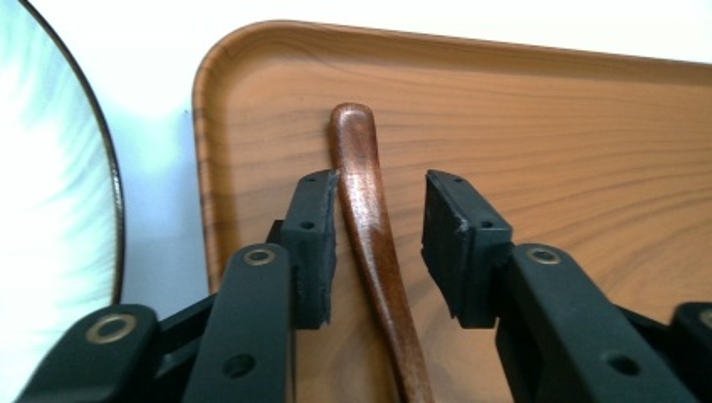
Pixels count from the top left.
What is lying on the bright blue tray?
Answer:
The tray is brown; a wooden utensil is on it.
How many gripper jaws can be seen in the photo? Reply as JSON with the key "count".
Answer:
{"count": 2}
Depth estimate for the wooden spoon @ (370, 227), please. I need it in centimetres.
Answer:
Maybe 10.9 centimeters.
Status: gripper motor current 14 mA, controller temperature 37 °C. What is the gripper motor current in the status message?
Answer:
The gripper motor current is 14 mA.
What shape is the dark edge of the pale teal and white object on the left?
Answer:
It is curved, like part of a circle.
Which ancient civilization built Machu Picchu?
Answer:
The Inca
